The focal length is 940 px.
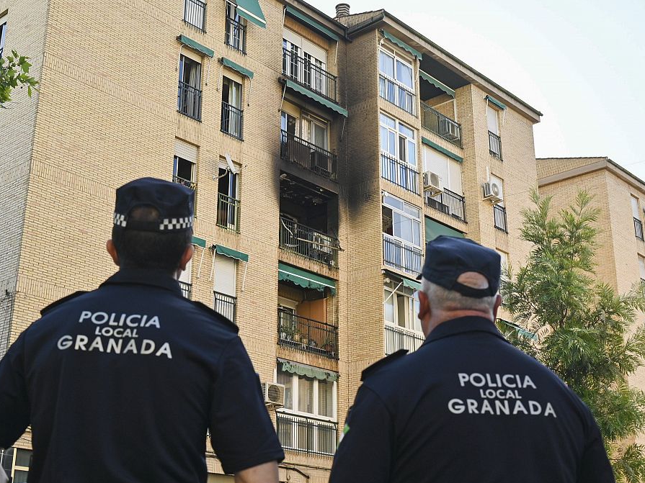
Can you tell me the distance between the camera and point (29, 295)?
20.6 meters

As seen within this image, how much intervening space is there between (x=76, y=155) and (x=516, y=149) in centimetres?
1968

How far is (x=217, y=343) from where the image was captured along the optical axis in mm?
2753

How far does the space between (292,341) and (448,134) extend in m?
11.2

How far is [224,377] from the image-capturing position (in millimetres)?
2719

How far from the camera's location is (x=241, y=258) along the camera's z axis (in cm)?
2505

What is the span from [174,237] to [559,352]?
21426 millimetres

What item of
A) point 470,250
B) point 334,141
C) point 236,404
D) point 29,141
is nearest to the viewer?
point 236,404

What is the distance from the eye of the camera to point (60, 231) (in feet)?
70.3

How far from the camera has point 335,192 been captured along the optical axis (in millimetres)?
28976

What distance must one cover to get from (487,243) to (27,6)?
16.9 m

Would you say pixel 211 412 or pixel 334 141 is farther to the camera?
pixel 334 141

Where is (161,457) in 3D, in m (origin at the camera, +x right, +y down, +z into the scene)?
(-0.45, 0.60, 2.60)

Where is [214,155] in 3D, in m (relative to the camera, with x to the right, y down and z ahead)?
(-2.94, -2.35, 25.42)

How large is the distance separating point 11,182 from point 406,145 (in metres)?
13.6

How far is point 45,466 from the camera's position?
268 centimetres

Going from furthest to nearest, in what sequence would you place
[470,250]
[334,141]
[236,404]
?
[334,141] > [470,250] > [236,404]

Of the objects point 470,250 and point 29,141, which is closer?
point 470,250

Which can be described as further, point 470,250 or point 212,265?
point 212,265

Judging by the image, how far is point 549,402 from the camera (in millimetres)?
3195

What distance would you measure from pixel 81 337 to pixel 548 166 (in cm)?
4242

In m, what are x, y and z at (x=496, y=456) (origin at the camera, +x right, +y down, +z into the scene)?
(0.54, 0.67, 3.00)

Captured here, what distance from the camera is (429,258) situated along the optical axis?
347 cm
